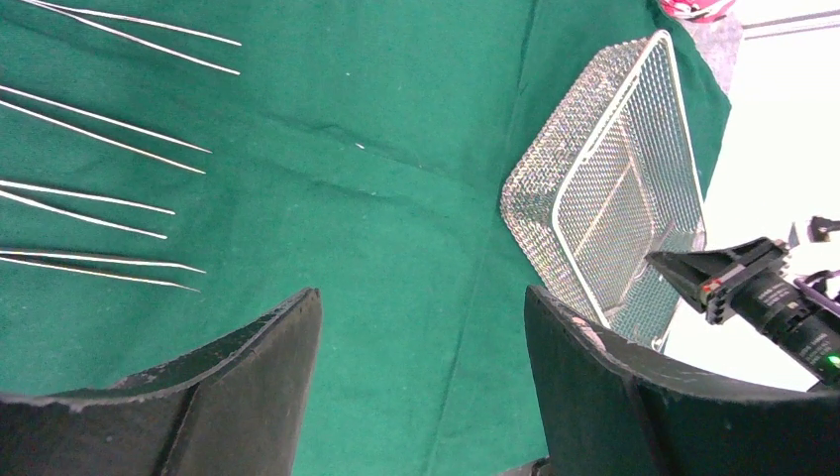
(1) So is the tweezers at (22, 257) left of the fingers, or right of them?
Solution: Left, that's it.
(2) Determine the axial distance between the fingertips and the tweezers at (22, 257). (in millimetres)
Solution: 38 millimetres in the pointing direction.
